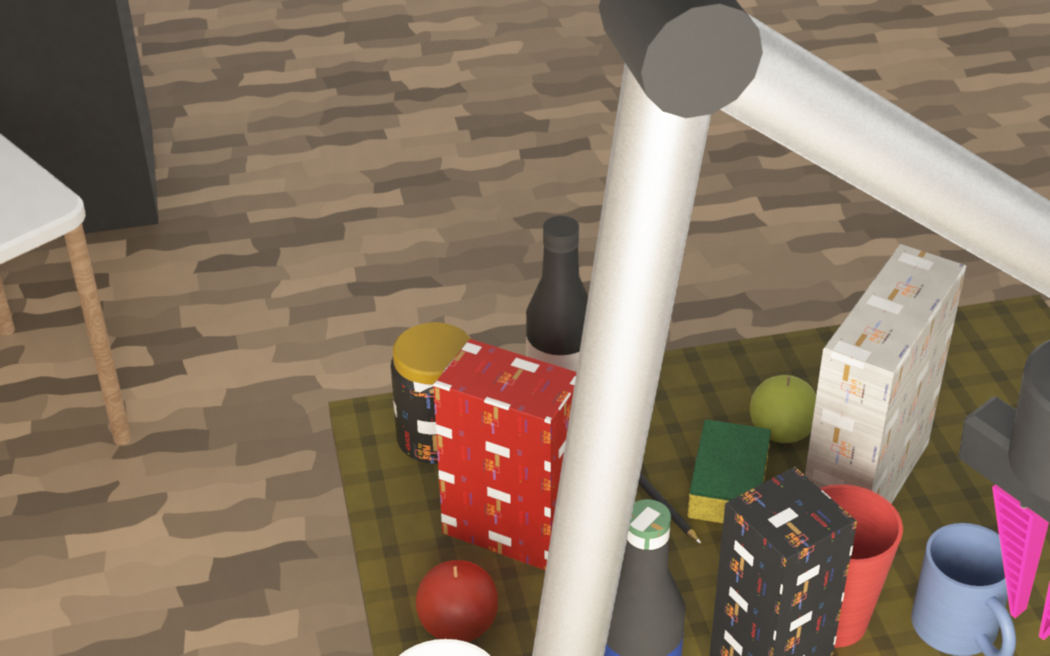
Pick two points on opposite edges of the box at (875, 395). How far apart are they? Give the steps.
Actual size ≈ 20.6 cm
Edges: (856, 485), (907, 246)
Size in the image = √((907 - 856)² + (485 - 246)²) = 244 px
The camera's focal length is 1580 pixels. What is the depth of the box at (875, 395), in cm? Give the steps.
Distance = focal length × actual size / size in the image = 1580 × 20.6 / 244 = 133.4 cm
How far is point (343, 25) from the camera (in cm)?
361.8
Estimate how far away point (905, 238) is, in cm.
297.5
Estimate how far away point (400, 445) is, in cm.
143.4
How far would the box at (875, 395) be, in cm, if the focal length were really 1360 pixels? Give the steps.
Distance = focal length × actual size / size in the image = 1360 × 20.6 / 244 = 114.8 cm
